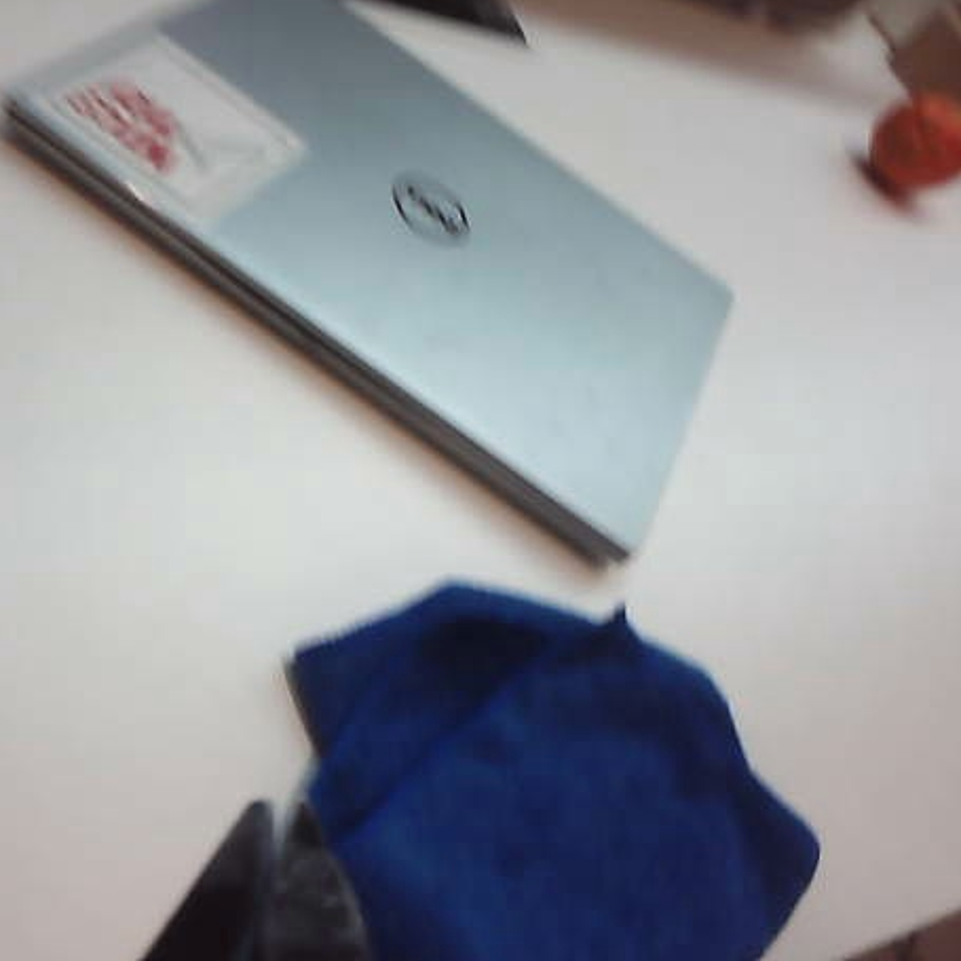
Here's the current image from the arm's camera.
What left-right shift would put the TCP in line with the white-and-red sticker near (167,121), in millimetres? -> left by 84
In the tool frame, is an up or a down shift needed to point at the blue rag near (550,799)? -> down
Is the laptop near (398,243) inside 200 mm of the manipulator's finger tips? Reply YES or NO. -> NO.
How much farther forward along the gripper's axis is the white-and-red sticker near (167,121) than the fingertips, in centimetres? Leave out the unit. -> 37.2
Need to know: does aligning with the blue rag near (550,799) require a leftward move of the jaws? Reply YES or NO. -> NO.
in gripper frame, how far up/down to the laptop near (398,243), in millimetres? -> down by 48
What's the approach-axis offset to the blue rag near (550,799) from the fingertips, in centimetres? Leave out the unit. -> 15.7
